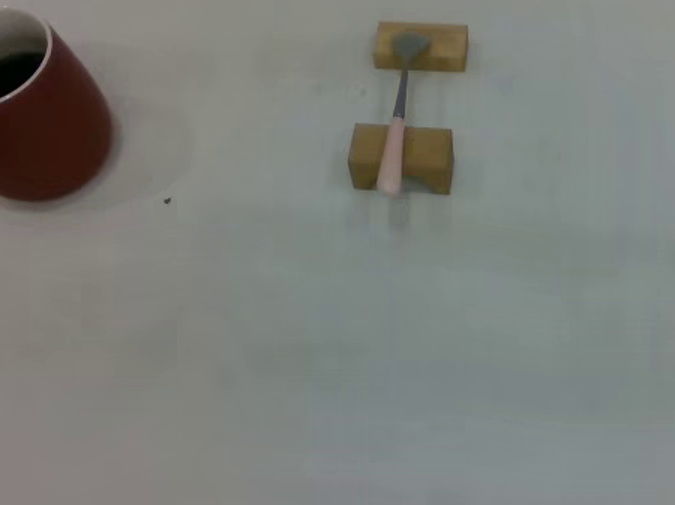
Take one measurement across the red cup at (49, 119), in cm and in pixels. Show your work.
Actual span ≈ 10.6 cm
Edge pixels: (49, 24), (49, 201)
Span in pixels = 201 − 24 = 177 px
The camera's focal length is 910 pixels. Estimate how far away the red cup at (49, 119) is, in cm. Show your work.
Distance from the camera = focal length × actual span / span in pixels = 910 × 10.6 / 177 = 54.5 cm
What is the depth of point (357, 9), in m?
0.642
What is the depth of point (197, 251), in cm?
54.7
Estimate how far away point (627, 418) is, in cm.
49.1
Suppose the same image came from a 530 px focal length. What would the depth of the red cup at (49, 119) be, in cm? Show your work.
Distance from the camera = focal length × actual span / span in pixels = 530 × 10.6 / 177 = 31.7 cm
